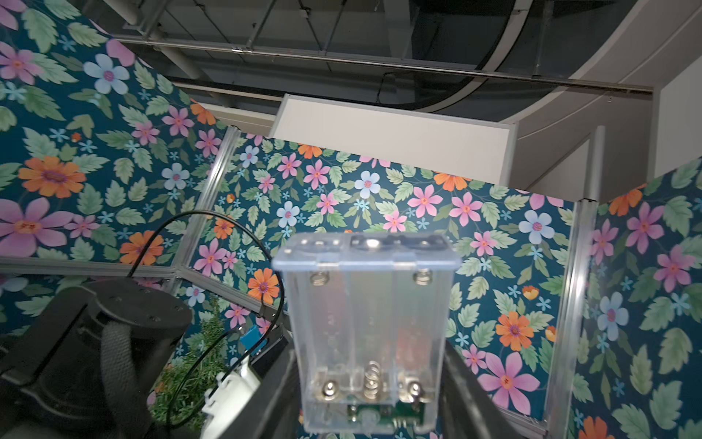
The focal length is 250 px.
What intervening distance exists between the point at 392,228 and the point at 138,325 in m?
0.642

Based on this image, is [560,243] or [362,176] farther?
[362,176]

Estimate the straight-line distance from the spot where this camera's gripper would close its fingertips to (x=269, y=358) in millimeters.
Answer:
116

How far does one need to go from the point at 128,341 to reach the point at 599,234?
0.808 m

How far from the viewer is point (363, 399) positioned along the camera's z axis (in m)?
0.080

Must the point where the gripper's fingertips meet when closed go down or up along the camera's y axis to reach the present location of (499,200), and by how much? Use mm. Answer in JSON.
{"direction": "up", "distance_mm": 85}

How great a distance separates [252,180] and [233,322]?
474 millimetres

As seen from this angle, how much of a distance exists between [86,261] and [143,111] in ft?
1.370

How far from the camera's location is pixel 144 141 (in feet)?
2.394

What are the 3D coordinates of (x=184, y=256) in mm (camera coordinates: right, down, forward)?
(-663, 147, 914)

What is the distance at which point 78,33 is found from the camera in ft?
1.871

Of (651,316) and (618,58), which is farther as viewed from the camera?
(618,58)

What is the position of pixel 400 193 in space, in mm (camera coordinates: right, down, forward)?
(119, -59, 764)

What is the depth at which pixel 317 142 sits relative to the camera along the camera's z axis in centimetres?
101.6

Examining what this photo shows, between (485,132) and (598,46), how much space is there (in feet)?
4.573

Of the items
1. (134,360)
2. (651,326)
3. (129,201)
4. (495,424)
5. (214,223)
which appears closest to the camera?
(495,424)

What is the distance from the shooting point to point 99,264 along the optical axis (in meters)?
0.688

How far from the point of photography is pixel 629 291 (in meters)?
0.452

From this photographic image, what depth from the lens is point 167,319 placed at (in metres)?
0.162

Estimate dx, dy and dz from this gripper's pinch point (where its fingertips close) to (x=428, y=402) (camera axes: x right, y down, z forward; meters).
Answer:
(0.021, 0.007, -0.015)

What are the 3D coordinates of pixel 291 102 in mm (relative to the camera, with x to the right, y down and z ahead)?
(-318, -468, 1106)

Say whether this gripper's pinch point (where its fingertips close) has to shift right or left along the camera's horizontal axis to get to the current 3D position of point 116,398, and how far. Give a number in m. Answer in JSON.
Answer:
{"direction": "left", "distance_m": 0.135}

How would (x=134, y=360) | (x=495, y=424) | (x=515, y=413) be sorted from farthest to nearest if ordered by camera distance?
(x=515, y=413)
(x=134, y=360)
(x=495, y=424)

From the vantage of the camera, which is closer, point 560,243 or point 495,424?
point 495,424

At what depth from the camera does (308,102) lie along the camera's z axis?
3.541ft

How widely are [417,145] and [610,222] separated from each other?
554mm

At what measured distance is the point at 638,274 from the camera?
43.9 cm
